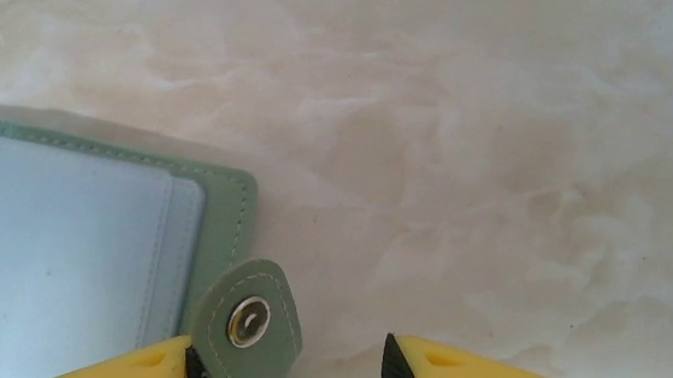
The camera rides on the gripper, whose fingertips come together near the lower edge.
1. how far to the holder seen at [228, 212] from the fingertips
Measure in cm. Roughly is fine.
approx. 4 cm
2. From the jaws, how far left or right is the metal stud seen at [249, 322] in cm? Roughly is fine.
1 cm to the left
